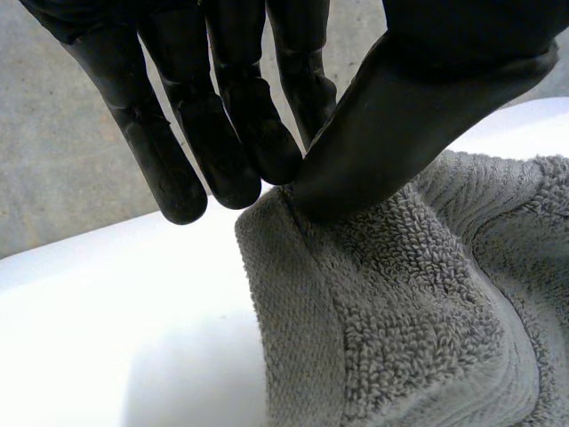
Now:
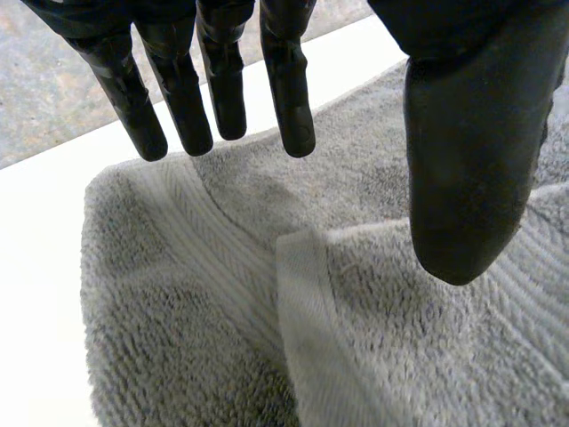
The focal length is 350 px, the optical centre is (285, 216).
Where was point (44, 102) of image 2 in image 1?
[123, 189]
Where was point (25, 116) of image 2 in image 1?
[108, 197]
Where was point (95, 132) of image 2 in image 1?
[154, 213]
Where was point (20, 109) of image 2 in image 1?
[106, 193]
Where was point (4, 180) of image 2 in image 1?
[82, 243]
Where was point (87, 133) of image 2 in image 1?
[148, 214]
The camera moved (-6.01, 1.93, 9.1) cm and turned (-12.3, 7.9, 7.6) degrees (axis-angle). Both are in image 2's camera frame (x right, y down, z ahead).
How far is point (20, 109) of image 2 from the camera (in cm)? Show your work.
Match in image 1: (106, 193)
Lens distortion: small
With the camera's turn undone = (106, 193) rotated by (12.3, -7.9, -7.6) degrees = (26, 141)
Shift in y = 141 - 109 = 32 px
Pixels from centre = 141 - 216 = -75 px
Depth = (focal length · move down - pixels from centre · move ahead) / shift = (350 · 1.93 - (-75) · 9.1) / 32 = (675.5 - (-682.5)) / 32 = 1358 / 32 = 42.4 cm
